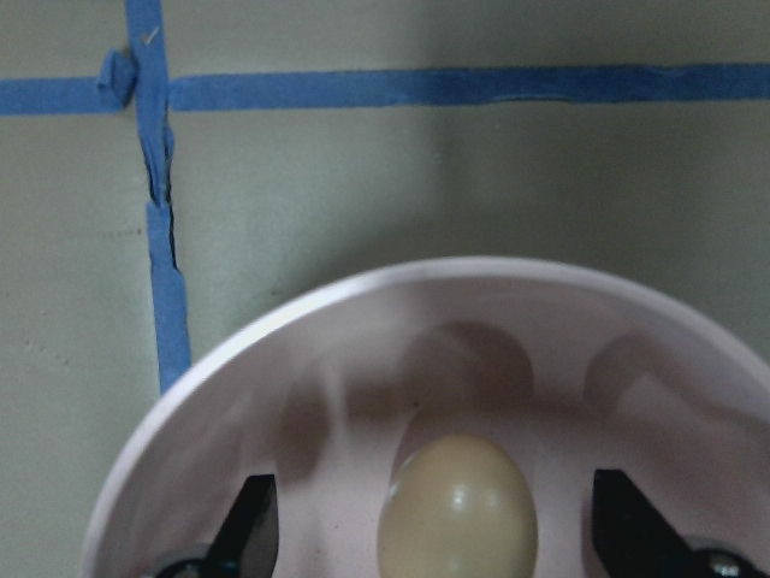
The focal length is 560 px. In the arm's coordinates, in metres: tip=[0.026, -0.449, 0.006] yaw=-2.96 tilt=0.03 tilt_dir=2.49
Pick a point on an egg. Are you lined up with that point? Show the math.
Egg: at (458, 518)
Spot straight below the gripper: (431, 491)
Error right in the image ~ 0.005 m
Error up in the image ~ 0.003 m
Image right, in the arm's axes = (cos(yaw), sin(yaw)) = (cos(-2.96), sin(-2.96)) = (-0.984, -0.181)
Image up, in the arm's axes = (-sin(yaw), cos(yaw)) = (0.181, -0.984)
Move = error right * image right + error up * image up = 0.005 * (-0.984, -0.181) + 0.003 * (0.181, -0.984) = (-0.004, -0.004) m
Goal = tip + move = (0.026, -0.449) + (-0.004, -0.004) = (0.022, -0.453) m
Length of the move = sqrt((-0.004)**2 + (-0.004)**2) = 0.006 m
Lined up (within 0.02 m)? 0.006 < 0.02, so yes
